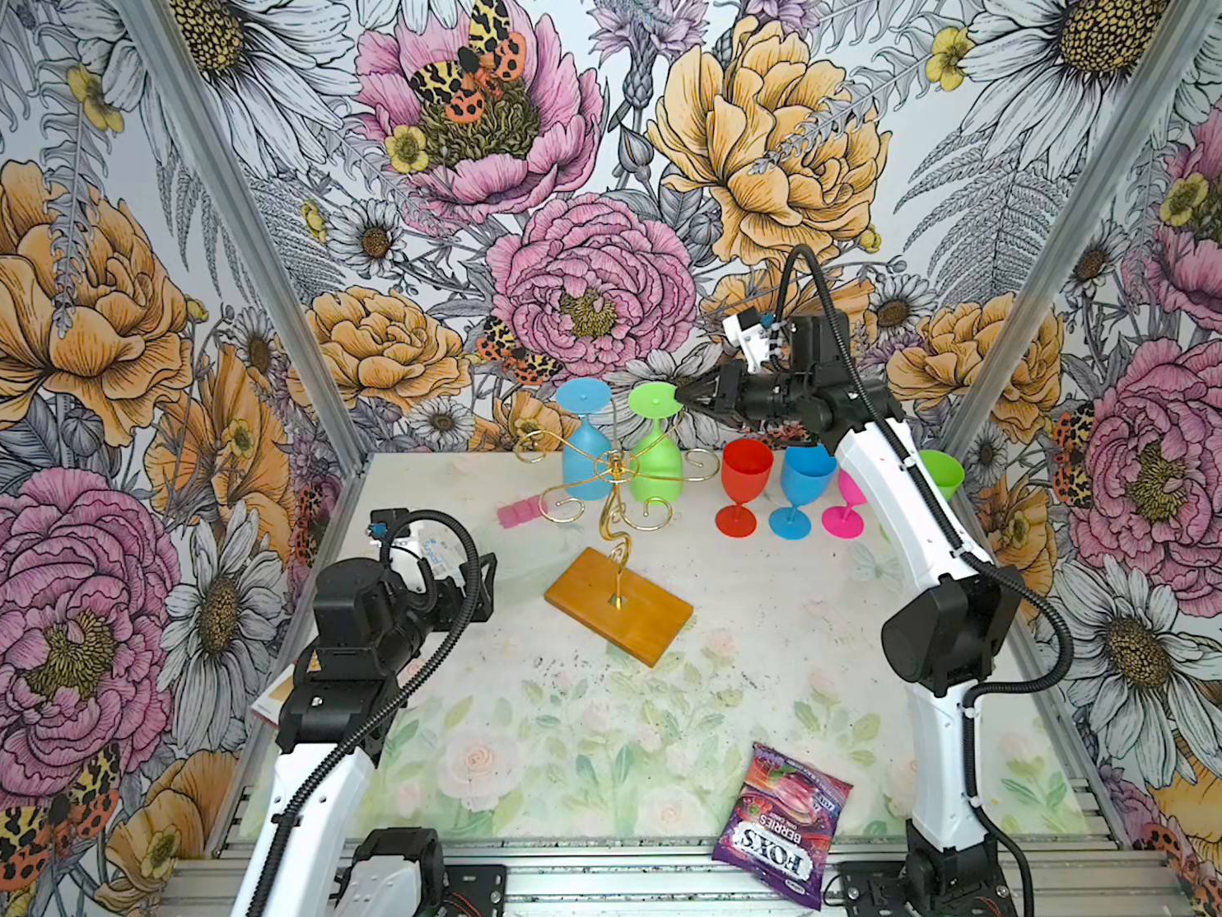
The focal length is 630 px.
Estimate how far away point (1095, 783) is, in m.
0.895
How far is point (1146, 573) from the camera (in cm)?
82.0
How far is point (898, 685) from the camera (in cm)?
94.4
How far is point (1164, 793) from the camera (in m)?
0.799
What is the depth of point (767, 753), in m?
0.853
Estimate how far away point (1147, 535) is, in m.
0.817
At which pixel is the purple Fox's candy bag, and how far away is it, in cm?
(778, 830), 78.6 cm
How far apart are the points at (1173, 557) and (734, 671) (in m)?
0.577
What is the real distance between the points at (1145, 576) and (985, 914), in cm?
47.7
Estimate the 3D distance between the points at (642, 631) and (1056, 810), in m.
0.603
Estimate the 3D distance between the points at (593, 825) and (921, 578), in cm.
52.5
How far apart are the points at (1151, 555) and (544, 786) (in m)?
0.855
